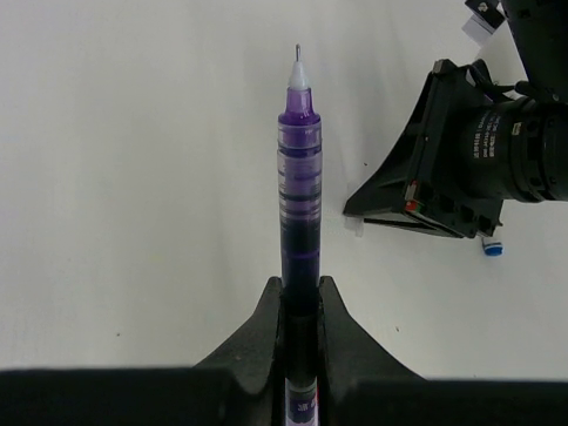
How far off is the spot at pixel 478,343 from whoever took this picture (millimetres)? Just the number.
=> 372
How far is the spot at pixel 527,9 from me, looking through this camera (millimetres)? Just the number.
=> 185
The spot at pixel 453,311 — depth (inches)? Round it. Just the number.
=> 15
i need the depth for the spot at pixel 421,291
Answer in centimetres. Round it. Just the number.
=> 37
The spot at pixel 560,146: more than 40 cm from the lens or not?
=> nope
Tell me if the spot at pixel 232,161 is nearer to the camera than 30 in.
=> yep
